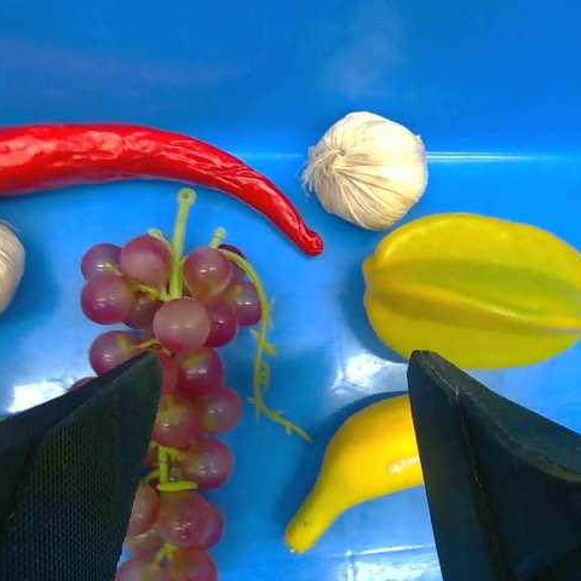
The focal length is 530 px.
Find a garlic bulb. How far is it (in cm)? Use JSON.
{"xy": [363, 176], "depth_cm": 19.8}
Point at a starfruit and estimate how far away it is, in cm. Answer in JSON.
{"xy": [481, 287], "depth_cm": 18.9}
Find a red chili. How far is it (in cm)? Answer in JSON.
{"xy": [0, 162], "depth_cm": 18.9}
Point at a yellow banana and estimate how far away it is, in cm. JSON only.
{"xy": [370, 469], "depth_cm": 19.3}
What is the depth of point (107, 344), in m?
0.183
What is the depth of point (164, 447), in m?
0.178
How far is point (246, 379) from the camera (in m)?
0.219
